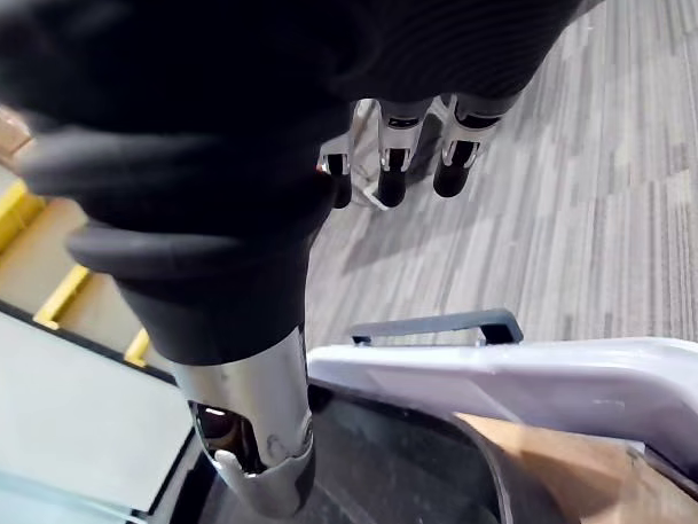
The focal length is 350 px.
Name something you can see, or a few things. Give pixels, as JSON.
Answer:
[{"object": "dark side handle", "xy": [434, 326]}]

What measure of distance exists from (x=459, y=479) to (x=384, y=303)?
1172mm

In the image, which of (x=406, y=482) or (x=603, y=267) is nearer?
(x=406, y=482)

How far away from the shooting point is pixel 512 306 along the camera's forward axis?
844 millimetres

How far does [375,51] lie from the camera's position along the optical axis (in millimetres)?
59

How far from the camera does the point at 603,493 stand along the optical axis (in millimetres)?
120

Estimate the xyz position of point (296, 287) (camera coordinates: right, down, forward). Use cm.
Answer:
(-1.1, 0.5, 6.9)

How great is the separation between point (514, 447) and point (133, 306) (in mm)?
149

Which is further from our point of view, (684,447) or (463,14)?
(684,447)

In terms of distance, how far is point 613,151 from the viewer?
2.840ft

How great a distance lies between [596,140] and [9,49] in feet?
3.802

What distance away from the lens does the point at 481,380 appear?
18.9 cm

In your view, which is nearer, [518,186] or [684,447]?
[684,447]

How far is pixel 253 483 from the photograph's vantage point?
0.075 meters

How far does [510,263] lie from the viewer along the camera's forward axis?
0.926m

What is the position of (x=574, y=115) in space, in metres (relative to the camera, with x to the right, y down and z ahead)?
(0.658, -0.427, 1.046)

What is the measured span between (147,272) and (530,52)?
88 millimetres

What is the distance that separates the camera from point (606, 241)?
2.476 feet
